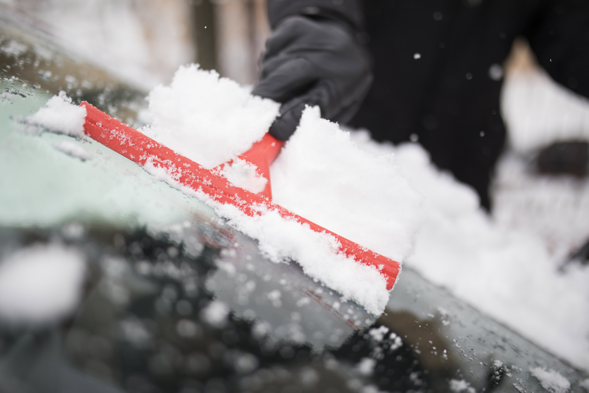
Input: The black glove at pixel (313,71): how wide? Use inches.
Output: It's about 4.5 in across.
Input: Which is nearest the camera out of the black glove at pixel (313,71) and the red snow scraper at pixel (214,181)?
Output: The red snow scraper, it seems.
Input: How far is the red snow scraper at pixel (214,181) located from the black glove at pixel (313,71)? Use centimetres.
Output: I get 16.1 cm.
